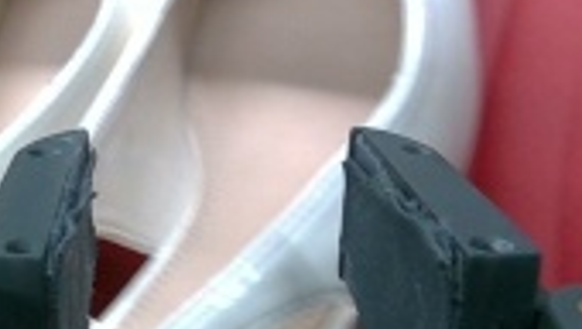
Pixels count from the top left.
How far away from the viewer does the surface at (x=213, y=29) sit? 203mm.
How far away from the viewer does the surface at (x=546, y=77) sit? 187mm.
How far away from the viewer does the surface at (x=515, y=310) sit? 76mm.
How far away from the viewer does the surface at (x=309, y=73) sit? 194mm.
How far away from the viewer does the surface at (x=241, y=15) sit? 201mm.
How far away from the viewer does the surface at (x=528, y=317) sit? 76mm.
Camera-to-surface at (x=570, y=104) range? 184mm.
